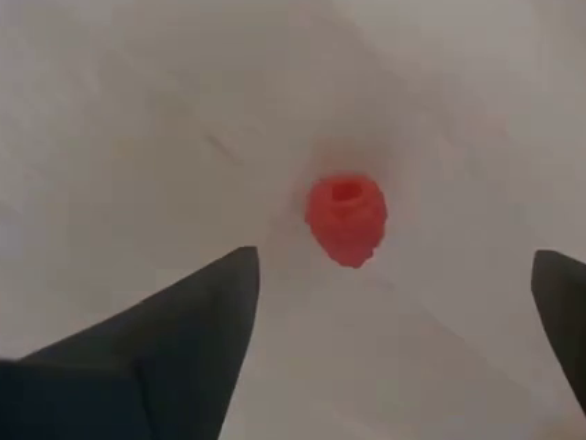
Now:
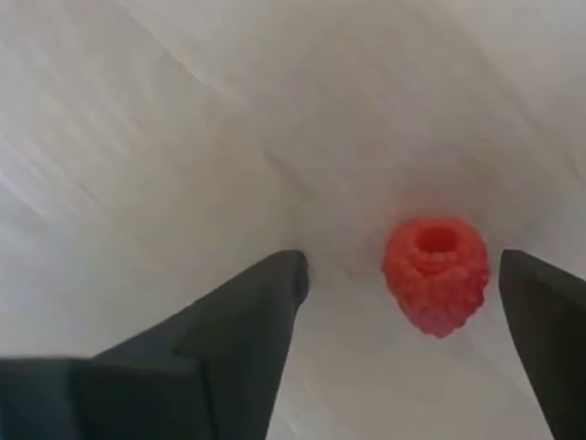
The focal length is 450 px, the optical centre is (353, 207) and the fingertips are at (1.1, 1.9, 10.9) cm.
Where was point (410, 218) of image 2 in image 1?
[323, 178]
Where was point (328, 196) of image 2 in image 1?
[260, 170]
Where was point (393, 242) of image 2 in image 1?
[313, 197]
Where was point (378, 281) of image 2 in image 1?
[305, 231]
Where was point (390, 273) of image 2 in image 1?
[313, 222]
